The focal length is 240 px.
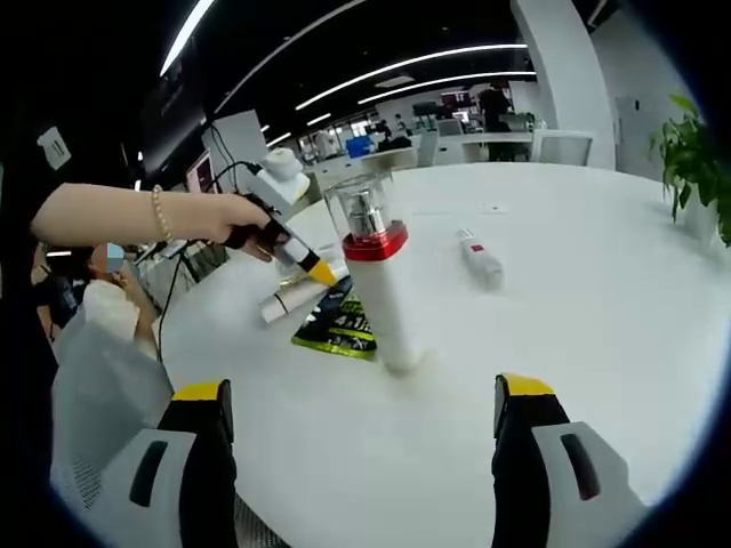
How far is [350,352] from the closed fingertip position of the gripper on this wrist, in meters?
0.125

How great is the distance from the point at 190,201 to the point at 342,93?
6.071m

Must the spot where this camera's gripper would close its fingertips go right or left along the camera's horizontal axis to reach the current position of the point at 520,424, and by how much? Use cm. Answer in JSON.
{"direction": "right", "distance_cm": 4.4}

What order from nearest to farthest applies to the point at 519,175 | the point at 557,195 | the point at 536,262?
the point at 536,262
the point at 557,195
the point at 519,175

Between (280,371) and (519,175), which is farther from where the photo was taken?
(519,175)

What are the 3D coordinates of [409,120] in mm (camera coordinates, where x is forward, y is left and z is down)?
(4824, -1120, -3670)

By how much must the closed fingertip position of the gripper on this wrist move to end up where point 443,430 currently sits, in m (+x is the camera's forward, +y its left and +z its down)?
(0.021, -0.051, 0.064)

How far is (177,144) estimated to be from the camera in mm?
555

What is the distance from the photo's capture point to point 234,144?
3796 millimetres

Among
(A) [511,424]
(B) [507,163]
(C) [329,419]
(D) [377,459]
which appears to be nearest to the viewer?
(A) [511,424]

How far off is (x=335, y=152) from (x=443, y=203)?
495.0 cm

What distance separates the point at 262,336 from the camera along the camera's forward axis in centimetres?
31.6

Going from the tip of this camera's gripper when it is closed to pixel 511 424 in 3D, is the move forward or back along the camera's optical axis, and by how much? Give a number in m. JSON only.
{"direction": "back", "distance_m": 0.065}

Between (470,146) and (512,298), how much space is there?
259.9cm

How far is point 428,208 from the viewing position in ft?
1.804

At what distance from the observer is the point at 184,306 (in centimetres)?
50.6

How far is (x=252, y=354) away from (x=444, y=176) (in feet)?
2.715

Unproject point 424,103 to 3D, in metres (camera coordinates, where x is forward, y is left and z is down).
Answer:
(4.343, -1.406, -3.892)

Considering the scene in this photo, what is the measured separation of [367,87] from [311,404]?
6328mm

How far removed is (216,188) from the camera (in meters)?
0.685

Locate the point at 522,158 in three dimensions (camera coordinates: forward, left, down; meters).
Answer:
(2.494, -2.199, -1.603)

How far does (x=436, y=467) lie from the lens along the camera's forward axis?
0.125 m

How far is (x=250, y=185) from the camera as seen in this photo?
0.275 metres

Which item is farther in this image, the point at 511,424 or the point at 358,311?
the point at 358,311

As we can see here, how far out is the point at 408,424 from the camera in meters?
0.163

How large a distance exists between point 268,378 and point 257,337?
0.295ft

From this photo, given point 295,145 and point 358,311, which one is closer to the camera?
point 358,311
